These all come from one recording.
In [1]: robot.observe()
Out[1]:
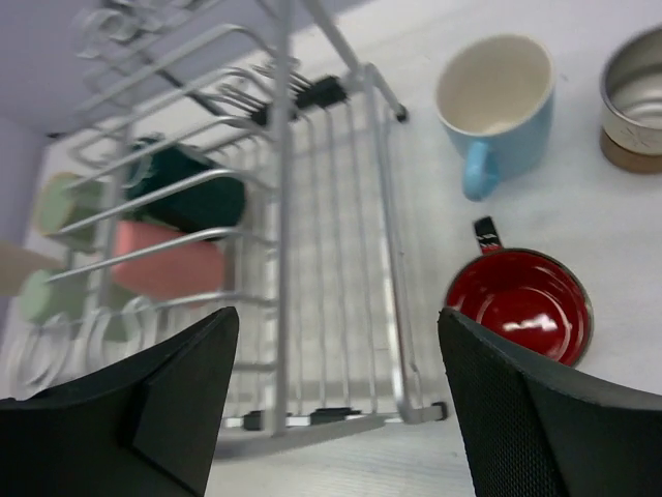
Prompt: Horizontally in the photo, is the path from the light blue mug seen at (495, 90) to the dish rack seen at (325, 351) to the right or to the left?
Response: Left

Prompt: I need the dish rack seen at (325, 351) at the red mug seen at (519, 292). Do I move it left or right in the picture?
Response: Right

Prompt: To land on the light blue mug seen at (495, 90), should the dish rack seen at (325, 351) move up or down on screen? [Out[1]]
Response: Up

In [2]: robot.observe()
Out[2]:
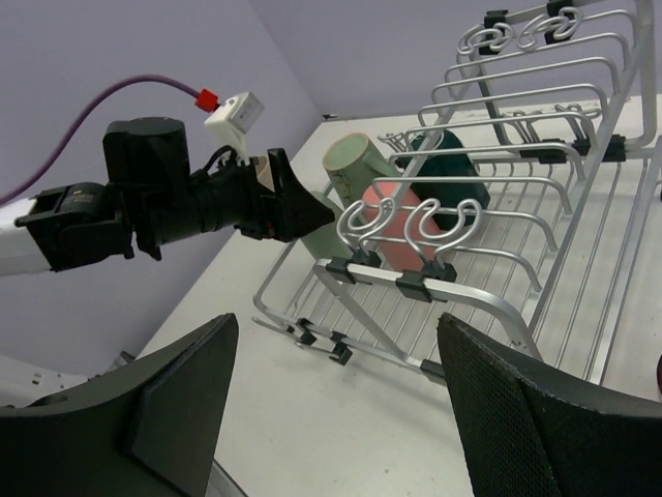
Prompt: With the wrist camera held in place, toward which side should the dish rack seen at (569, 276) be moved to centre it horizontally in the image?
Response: Left

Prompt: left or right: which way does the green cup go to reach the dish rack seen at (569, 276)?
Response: Right

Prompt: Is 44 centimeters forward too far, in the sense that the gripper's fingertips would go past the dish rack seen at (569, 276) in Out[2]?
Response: Yes

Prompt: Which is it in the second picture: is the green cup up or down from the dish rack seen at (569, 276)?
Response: Up

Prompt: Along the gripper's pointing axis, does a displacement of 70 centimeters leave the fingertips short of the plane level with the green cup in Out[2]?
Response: No

